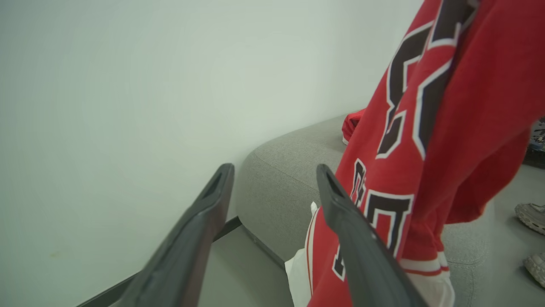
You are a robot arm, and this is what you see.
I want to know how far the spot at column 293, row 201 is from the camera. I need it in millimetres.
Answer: Approx. 449 millimetres.
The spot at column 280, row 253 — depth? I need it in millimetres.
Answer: Approx. 513 millimetres.
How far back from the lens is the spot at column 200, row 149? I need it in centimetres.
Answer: Approx. 52.5 centimetres.
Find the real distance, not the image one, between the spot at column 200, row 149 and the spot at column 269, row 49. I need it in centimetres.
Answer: Approx. 32.2 centimetres.
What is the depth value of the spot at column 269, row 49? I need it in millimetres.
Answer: Approx. 550 millimetres.
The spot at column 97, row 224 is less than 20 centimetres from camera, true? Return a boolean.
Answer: False
